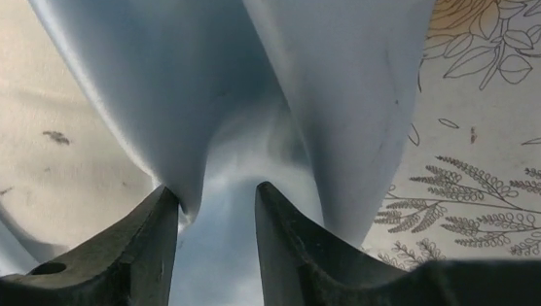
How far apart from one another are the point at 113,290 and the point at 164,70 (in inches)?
3.86

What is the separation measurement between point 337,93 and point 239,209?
0.067 m

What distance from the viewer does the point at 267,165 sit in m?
0.173

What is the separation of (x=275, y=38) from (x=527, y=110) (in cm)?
9.4

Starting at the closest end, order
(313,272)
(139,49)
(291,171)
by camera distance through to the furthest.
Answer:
(313,272), (139,49), (291,171)

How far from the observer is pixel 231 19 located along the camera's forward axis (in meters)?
0.141

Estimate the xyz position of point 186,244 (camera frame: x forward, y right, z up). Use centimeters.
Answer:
(18.2, -3.7, -4.0)

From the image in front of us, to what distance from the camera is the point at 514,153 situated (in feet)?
0.528

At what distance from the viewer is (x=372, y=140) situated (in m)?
0.159

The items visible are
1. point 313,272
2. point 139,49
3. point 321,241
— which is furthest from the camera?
point 139,49

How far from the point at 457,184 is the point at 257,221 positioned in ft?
0.279

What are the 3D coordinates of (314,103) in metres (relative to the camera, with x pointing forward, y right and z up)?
(0.140, 0.014, 0.016)

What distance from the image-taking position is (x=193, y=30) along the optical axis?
141 millimetres

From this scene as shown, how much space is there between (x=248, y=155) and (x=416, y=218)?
0.244 feet

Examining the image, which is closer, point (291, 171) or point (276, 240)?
point (276, 240)

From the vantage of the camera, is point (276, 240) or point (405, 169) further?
point (405, 169)

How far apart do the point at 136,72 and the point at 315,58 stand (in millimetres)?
59

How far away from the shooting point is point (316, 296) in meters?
0.057

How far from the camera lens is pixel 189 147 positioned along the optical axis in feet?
0.507

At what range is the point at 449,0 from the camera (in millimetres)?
155

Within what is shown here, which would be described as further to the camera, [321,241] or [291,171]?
[291,171]

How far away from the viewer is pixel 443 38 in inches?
6.28

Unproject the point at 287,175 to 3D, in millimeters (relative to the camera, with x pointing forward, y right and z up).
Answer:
(173, 6, -9)
